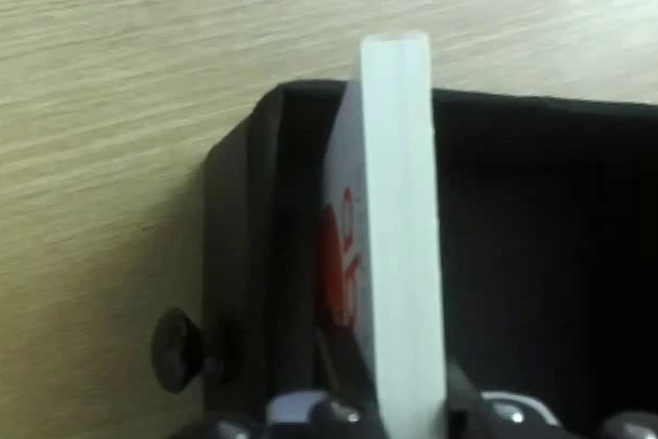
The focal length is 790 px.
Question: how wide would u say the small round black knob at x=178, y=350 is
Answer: 1.5 centimetres.

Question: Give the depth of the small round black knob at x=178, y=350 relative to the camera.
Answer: 21.2 centimetres.

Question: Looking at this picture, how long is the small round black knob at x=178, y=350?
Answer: 2.3 centimetres.

